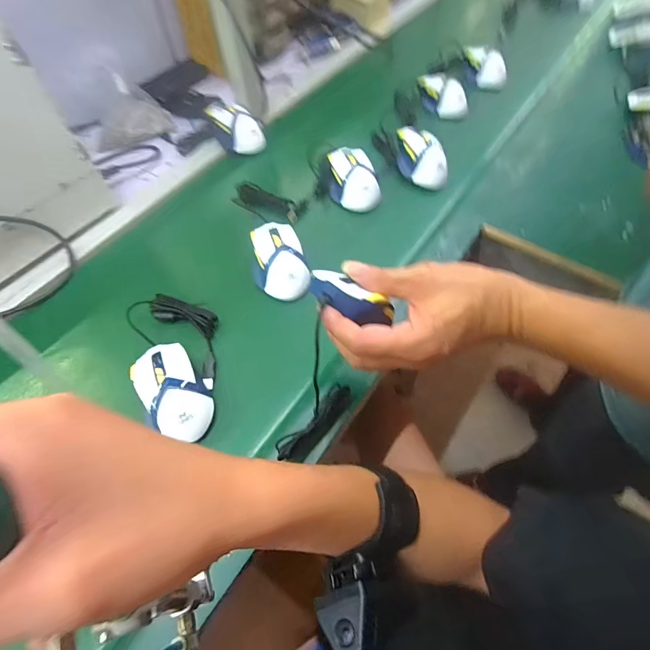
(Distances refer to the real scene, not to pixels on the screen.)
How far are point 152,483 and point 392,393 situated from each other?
3.686ft

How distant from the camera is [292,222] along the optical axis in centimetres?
59.3

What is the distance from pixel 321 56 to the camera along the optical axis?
3.014ft

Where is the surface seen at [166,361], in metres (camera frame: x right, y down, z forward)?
(-0.182, 0.042, 0.429)

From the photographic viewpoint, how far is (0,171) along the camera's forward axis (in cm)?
48.5

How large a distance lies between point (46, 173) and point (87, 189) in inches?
2.21

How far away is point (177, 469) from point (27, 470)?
0.05 m

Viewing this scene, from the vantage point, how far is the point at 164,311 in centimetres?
49.3

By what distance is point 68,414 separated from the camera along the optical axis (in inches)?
5.33

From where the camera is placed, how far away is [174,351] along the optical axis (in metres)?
0.45

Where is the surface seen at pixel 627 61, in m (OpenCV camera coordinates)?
(0.715, -0.622, 0.881)

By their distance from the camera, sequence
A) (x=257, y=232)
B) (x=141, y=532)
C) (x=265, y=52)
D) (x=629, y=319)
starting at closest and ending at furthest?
(x=141, y=532), (x=629, y=319), (x=257, y=232), (x=265, y=52)

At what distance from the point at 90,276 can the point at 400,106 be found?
665mm

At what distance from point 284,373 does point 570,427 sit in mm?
401

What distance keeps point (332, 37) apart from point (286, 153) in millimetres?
466

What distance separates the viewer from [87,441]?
0.13m

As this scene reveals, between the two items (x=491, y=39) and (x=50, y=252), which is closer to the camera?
(x=50, y=252)

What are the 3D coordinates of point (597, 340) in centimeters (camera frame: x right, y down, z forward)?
(17.5, 1.0, 24.1)

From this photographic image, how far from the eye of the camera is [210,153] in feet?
2.35

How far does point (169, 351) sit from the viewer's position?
1.460 feet

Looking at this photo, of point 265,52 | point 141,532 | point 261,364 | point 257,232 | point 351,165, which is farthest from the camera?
point 265,52

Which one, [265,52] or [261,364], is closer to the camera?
[261,364]
